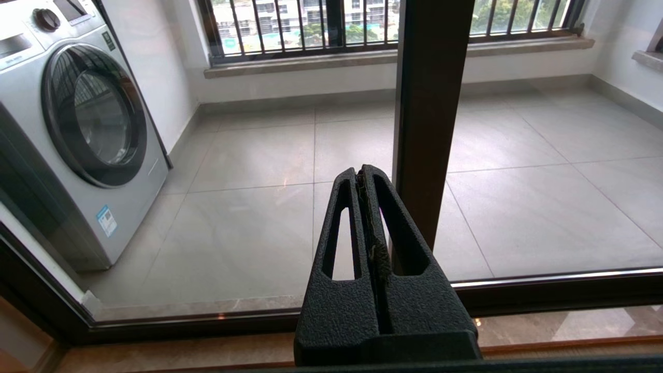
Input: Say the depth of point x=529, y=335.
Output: Approximately 985 millimetres.
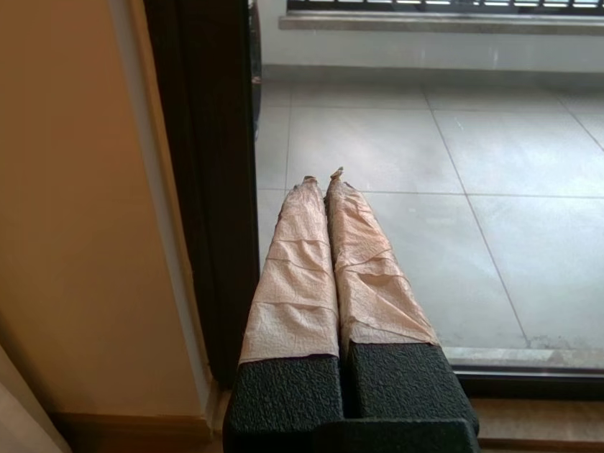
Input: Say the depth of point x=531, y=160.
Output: Approximately 1723 millimetres.
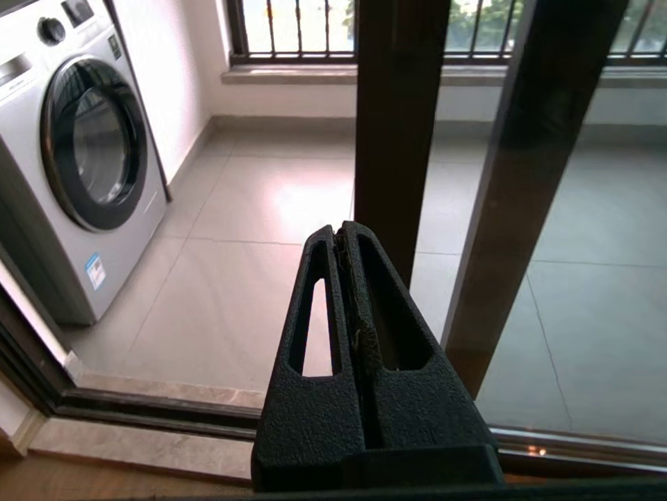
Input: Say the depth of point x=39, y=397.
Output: Approximately 1096 millimetres.
